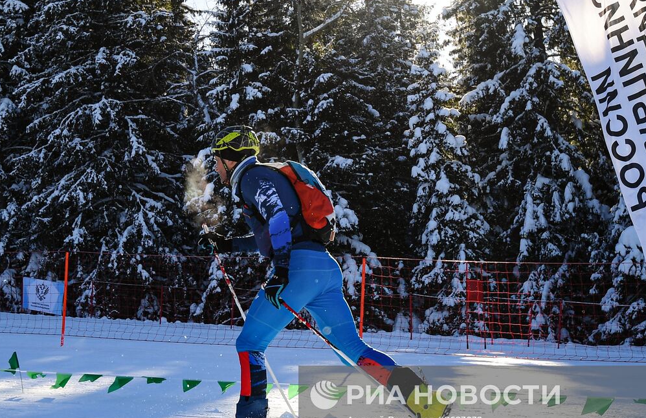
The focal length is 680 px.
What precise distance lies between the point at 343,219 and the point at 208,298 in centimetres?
443

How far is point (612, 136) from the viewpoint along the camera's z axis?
228 inches

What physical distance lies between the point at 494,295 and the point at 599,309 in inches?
106

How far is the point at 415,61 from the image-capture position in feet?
68.4

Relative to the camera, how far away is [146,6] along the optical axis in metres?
21.1

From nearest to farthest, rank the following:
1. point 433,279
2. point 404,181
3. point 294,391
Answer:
point 294,391
point 433,279
point 404,181

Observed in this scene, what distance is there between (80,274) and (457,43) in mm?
14172

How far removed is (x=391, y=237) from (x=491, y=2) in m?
7.99

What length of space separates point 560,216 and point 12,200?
56.0 ft

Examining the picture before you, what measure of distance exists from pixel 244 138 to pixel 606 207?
55.6 feet

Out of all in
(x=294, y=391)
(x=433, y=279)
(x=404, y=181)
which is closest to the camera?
(x=294, y=391)

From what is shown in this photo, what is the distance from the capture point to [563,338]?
56.9 feet

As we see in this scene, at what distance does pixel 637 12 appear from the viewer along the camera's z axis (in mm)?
5574

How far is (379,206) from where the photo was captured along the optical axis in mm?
21535

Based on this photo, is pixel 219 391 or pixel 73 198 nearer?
pixel 219 391

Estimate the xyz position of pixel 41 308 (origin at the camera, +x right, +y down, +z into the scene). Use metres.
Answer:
(-5.51, 1.94, 13.07)

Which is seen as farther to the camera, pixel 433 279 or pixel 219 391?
pixel 433 279

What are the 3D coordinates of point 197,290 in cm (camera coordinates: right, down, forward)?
(-361, 236, 1940)

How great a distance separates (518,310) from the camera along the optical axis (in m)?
17.7

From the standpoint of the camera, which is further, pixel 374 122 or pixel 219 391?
pixel 374 122

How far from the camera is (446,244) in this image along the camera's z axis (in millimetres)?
19255

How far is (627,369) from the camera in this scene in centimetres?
970

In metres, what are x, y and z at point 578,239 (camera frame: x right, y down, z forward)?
(6.93, 0.84, 18.71)
